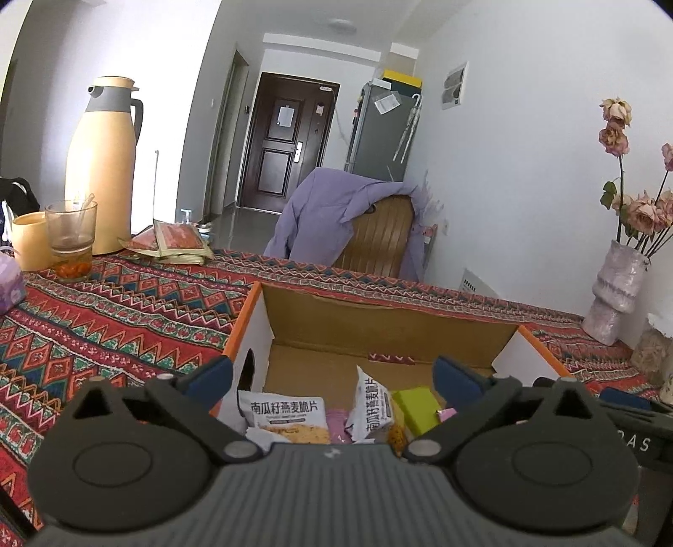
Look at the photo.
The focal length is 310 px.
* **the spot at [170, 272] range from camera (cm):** 44.6
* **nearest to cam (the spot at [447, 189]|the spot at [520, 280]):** spot at [520, 280]
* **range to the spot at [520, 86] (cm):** 112.7
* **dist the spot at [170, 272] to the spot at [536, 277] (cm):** 118.5
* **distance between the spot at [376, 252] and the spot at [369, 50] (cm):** 391.3
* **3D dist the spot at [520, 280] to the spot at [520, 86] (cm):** 97.1
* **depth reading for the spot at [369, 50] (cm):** 351.6
